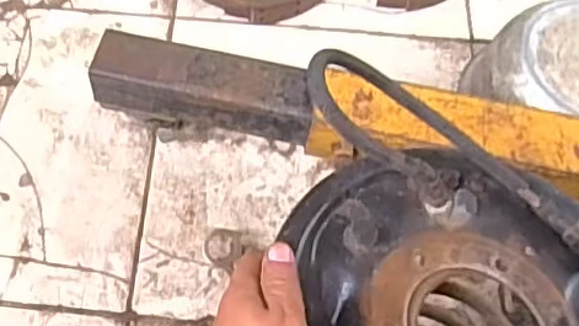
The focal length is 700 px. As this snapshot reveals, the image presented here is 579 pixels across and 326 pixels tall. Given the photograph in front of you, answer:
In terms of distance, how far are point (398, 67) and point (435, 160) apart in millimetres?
410

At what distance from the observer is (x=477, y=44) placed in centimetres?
96.5

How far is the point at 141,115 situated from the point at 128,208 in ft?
0.396

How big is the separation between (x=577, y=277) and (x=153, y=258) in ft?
1.454

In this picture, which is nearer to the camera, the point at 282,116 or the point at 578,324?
the point at 578,324

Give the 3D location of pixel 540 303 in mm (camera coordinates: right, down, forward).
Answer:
(164, 91, 505)

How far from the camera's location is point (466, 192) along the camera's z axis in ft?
1.741

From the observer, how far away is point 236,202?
2.730 feet

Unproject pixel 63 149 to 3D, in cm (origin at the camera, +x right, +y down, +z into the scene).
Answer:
(-27.7, -1.6, 83.7)

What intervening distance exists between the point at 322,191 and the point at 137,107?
313 mm

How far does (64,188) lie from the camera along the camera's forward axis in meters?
0.815

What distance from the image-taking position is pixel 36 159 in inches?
32.64

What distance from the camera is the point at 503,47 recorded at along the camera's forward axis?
32.78 inches

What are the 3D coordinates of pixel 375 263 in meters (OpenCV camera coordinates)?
(0.056, 0.066, 0.496)

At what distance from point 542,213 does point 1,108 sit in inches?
25.08

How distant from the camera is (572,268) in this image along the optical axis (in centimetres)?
52.7

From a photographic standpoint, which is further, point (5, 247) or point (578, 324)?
point (5, 247)

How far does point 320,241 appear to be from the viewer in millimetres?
493

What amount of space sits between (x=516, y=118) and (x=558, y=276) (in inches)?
9.43

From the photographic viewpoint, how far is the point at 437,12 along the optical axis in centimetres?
97.9
